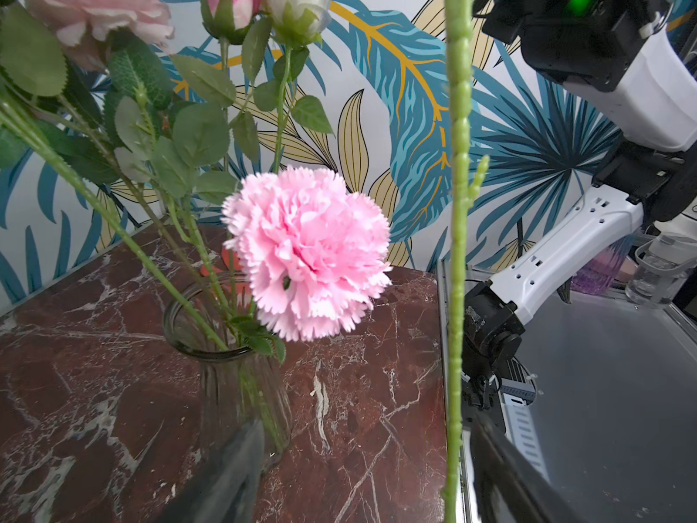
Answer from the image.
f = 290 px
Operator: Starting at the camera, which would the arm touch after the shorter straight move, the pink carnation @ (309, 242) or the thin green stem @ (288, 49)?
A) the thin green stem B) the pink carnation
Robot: B
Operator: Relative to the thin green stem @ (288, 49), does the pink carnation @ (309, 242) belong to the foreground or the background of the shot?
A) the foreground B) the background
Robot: A
